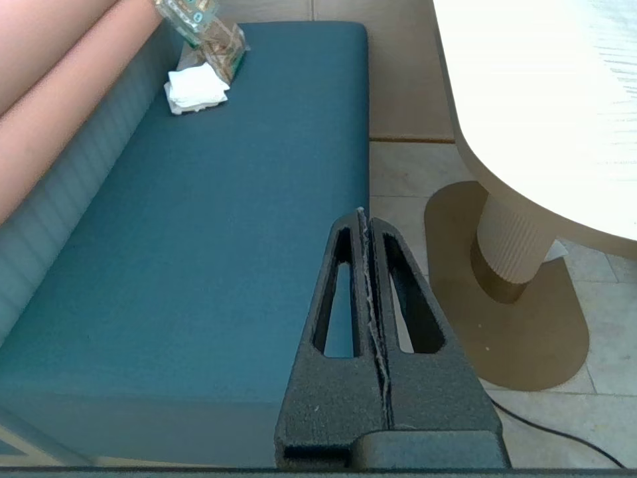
The depth of the point at (x=580, y=85) is 48.8 cm.
In the comparison between the point at (x=516, y=280) and the point at (x=271, y=53), the closer to the camera is the point at (x=516, y=280).
The point at (x=253, y=50) has a depth from the camera of 122.9 cm.
The distance between the camera and the point at (x=1, y=56) comes out to 58.2 cm.
